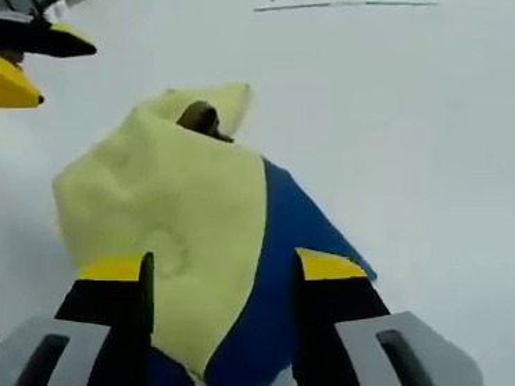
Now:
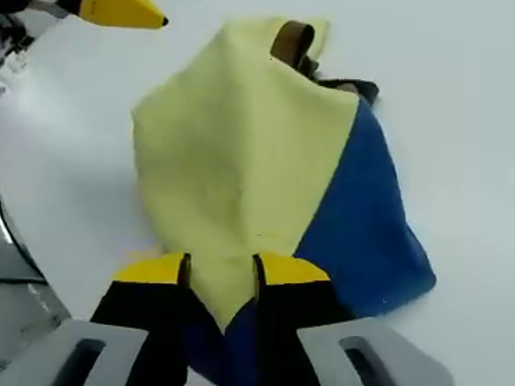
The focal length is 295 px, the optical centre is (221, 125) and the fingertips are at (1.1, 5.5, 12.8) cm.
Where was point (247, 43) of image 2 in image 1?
[157, 121]
